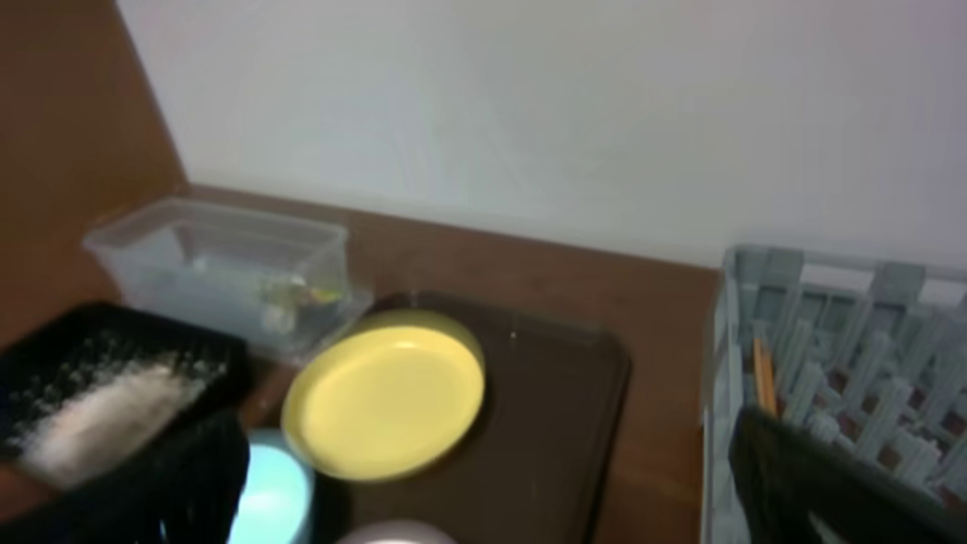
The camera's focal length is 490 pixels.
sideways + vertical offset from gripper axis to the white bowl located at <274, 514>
left 156 millimeters, then down 251 millimeters

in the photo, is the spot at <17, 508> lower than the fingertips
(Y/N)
Y

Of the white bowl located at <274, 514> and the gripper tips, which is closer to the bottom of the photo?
the white bowl located at <274, 514>

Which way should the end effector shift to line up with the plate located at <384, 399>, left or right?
left

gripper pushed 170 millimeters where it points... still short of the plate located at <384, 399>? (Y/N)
Y

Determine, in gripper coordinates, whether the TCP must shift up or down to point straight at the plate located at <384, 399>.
down

